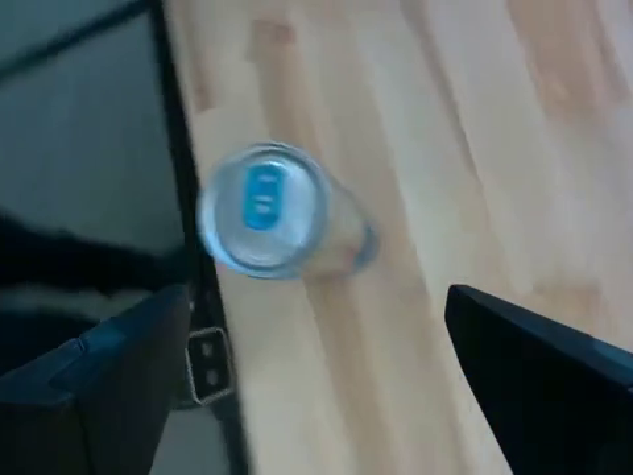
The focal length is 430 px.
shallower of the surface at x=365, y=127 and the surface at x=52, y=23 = surface at x=365, y=127
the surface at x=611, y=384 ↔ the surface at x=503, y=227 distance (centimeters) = 21.0
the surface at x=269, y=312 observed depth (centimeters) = 29.8
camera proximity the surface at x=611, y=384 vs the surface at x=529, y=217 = surface at x=611, y=384
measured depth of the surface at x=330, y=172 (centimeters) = 29.4
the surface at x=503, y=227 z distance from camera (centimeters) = 26.1
